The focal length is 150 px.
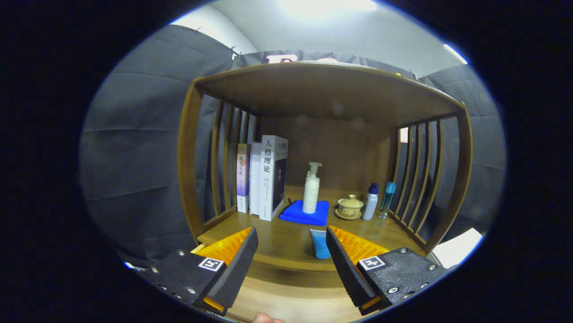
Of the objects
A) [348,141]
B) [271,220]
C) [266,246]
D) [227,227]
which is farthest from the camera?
[348,141]

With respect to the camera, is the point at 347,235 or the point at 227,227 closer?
the point at 347,235

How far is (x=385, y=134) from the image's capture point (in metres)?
0.445

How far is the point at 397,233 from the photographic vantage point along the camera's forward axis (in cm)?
29.1

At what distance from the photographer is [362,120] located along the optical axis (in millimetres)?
434

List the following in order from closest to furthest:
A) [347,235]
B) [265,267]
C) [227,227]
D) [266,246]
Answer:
[347,235], [265,267], [266,246], [227,227]

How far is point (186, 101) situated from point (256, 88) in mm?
144

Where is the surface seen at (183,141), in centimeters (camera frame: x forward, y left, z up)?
(20.7, 18.9, 5.2)

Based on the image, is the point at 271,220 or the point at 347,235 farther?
the point at 271,220

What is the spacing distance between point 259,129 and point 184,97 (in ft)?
2.105

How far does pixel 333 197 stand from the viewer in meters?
0.516

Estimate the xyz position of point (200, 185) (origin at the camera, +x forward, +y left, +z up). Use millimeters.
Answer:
(768, 543, -122)

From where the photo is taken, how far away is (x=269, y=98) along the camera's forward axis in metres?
0.318

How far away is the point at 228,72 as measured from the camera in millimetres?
183

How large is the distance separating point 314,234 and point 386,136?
17.78 inches

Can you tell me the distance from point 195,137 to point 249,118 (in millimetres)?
239

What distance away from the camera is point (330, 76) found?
0.612ft

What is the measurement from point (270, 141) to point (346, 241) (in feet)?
1.000

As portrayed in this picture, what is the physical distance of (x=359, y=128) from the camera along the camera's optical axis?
1.527ft

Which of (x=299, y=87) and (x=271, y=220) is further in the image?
(x=271, y=220)

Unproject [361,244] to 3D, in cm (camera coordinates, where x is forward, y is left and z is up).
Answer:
(9.6, -5.9, -7.3)

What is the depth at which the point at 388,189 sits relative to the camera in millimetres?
384

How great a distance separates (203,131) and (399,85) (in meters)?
0.965
